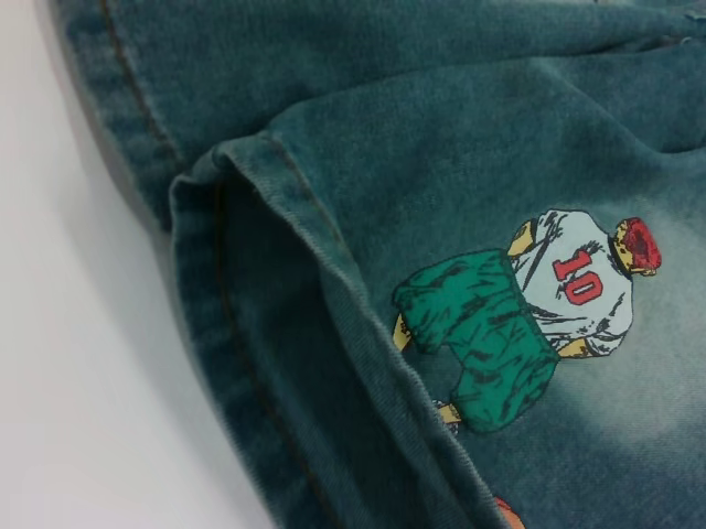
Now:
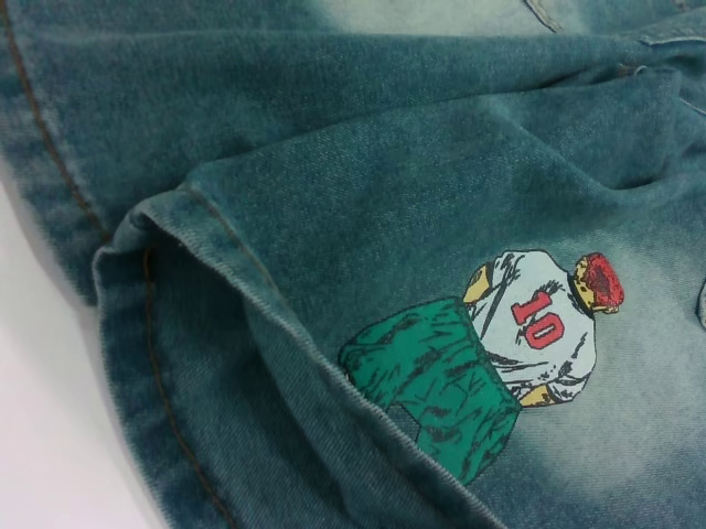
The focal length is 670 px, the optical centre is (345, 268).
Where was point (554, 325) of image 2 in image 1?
[593, 283]
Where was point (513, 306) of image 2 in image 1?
[554, 263]
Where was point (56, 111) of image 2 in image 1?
[136, 49]
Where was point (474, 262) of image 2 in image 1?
[520, 217]
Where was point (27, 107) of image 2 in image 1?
[109, 44]
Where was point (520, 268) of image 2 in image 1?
[562, 226]
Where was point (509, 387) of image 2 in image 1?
[548, 338]
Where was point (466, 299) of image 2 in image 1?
[510, 252]
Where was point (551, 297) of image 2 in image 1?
[591, 256]
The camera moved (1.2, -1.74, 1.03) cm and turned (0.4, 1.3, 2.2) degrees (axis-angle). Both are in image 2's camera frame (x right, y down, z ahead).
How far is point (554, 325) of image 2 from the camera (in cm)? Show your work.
In image 1: (593, 283)
Lens distortion: small
Without the rotation = (593, 283) rotated by (-0.4, -1.3, -2.2) degrees = (576, 278)
Parallax in y = 278 - 325 = -47 px
Pixels from centre = 278 - 268 = 10 px
Depth = (focal length · move down - pixels from centre · move ahead) / parallax = (670 · (-1.74) - 10 · 1.03) / (-47) = (-1165.8 - 10.3) / (-47) = -1176.1 / (-47) = 25.0 cm
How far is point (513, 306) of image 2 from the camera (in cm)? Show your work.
In image 1: (554, 263)
Lens distortion: small
Without the rotation = (554, 263) rotated by (-0.4, -1.3, -2.2) degrees = (537, 260)
Parallax in y = 260 - 306 = -46 px
Pixels from centre = 260 - 268 = -8 px
Depth = (focal length · move down - pixels from centre · move ahead) / parallax = (670 · (-1.74) - (-8) · 1.03) / (-46) = (-1165.8 - (-8.24)) / (-46) = -1157.56 / (-46) = 25.2 cm
